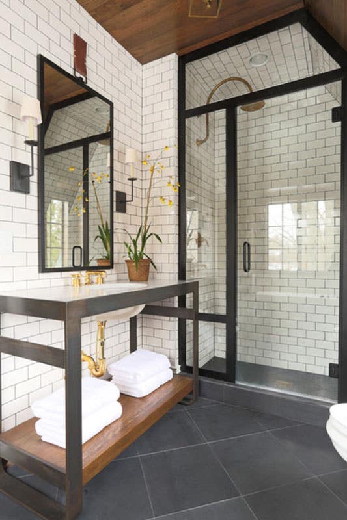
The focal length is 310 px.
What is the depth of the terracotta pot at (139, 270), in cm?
242.4
